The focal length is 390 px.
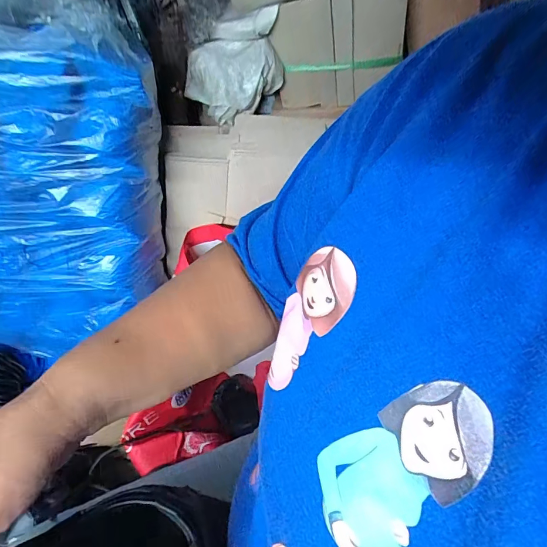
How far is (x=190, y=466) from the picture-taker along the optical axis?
1.369 ft

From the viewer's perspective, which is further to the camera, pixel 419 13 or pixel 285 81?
pixel 285 81

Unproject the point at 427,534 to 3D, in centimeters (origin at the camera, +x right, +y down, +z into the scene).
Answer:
(6.2, 10.6, 15.6)

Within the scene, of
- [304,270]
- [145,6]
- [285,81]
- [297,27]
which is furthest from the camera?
[285,81]

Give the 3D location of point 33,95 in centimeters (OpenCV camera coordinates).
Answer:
(-27.5, -20.3, 43.8)

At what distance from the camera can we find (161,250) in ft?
2.139

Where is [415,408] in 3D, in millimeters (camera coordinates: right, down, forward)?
(62, 59, 169)

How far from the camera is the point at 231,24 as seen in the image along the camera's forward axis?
0.622 metres

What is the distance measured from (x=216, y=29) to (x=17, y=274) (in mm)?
491

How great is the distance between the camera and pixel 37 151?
46.8 cm

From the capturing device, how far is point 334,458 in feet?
0.598

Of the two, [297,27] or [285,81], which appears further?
[285,81]

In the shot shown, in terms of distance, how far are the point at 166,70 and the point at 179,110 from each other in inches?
2.38

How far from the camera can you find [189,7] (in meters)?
0.558

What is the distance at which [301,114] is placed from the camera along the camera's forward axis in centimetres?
70.9

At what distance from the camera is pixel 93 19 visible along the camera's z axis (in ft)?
1.528

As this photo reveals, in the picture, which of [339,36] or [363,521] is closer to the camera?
[363,521]

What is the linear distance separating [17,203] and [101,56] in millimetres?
223

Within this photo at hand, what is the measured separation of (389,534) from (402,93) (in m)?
0.205

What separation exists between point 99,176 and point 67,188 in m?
0.046

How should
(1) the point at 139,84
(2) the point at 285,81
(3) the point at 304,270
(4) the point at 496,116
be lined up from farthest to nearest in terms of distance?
(2) the point at 285,81 > (1) the point at 139,84 > (3) the point at 304,270 > (4) the point at 496,116

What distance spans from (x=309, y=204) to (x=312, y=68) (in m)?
0.501

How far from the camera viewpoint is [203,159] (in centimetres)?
64.6
